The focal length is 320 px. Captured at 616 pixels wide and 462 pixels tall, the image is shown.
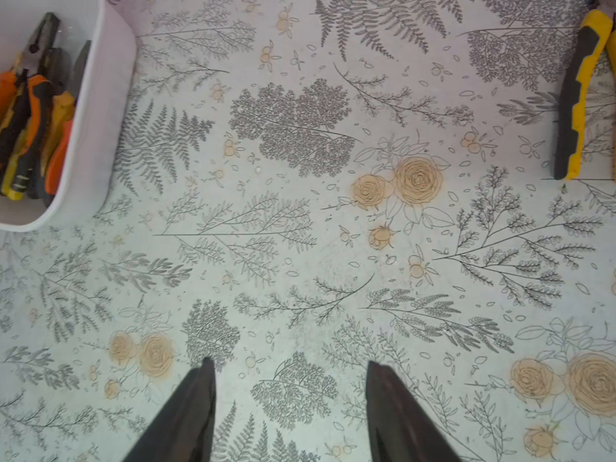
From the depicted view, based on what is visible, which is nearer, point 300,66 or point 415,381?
point 415,381

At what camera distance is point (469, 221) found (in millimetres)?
273

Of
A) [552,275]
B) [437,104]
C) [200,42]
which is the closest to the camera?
[552,275]

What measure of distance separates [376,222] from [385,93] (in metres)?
0.110

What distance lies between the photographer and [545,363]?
0.846ft

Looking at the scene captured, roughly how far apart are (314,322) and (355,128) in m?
0.166

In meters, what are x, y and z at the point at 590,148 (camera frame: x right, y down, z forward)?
(0.216, -0.060, 0.261)

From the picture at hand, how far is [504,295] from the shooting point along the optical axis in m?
0.265

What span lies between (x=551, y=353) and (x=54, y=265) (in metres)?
0.469

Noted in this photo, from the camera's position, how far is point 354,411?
11.05 inches

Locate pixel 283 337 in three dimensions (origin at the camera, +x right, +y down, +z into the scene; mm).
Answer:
(-23, 87, 295)

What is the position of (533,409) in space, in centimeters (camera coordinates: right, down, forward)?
(16.1, 11.9, 25.8)

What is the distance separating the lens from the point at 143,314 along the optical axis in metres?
0.322

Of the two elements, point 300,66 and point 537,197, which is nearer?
point 537,197

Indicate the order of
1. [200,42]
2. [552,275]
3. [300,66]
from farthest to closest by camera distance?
[200,42] → [300,66] → [552,275]

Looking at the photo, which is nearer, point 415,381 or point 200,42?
point 415,381

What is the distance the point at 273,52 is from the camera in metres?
0.316

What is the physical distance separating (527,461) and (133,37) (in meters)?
0.499

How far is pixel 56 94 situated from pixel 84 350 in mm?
260

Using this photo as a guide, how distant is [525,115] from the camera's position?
270mm

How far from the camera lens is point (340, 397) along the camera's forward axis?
283 mm

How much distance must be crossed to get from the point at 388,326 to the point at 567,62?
24.5cm

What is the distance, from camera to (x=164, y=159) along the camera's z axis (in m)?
0.330
